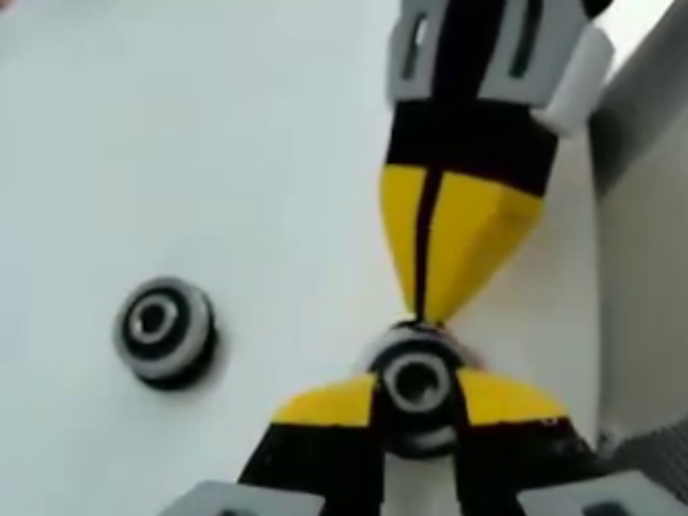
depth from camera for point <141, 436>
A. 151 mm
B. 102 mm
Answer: A.
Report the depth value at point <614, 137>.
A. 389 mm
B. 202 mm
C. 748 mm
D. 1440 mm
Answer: B.
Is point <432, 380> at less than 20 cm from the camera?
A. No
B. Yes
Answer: B.
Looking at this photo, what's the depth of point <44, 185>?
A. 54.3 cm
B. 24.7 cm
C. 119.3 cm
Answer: B.
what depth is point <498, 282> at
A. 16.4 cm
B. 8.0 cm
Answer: A.
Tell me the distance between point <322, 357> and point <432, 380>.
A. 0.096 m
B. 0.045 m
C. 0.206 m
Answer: B.
